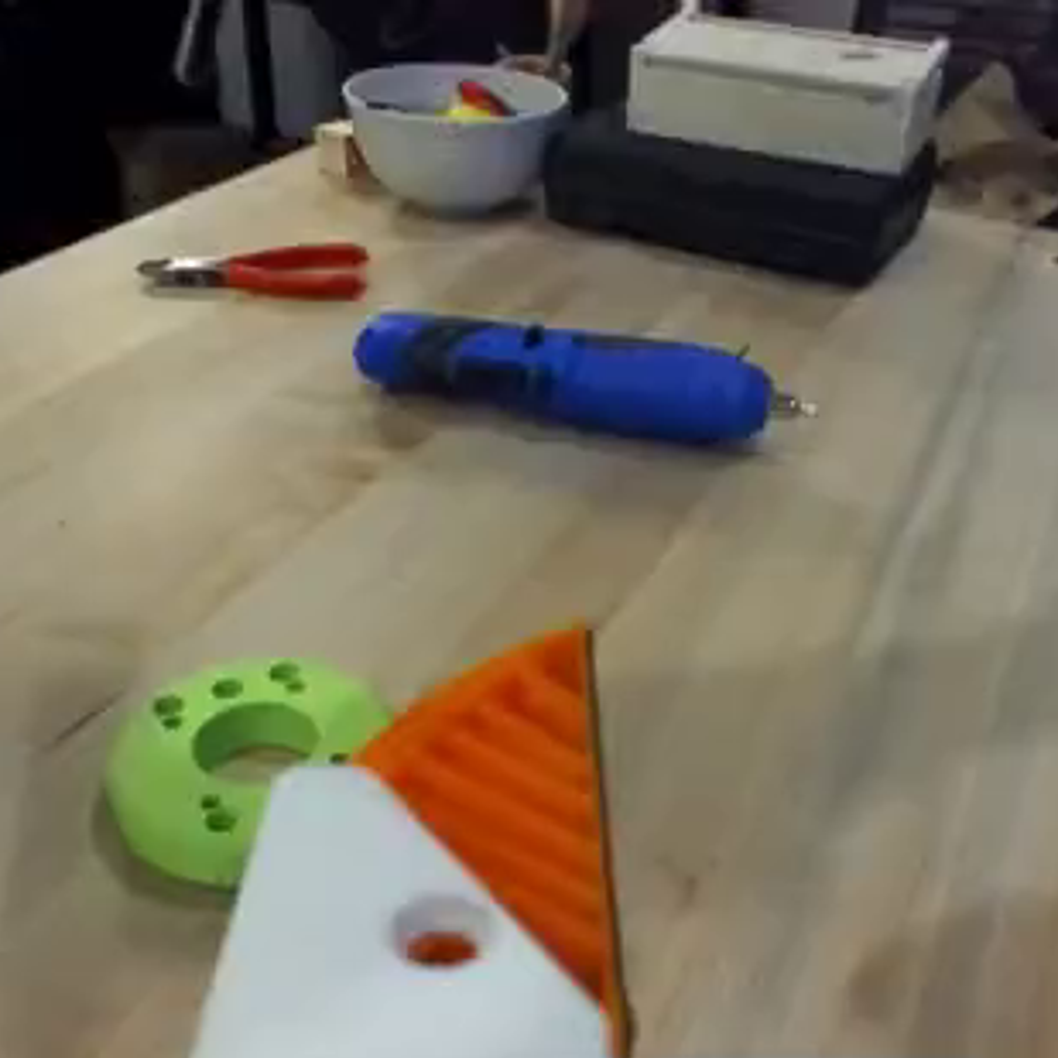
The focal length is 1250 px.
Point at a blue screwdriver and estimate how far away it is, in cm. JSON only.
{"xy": [611, 381], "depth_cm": 58.7}
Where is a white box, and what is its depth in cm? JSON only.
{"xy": [785, 90], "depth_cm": 77.6}
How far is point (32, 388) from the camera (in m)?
0.62
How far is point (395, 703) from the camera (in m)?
0.44
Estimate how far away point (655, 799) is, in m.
0.41
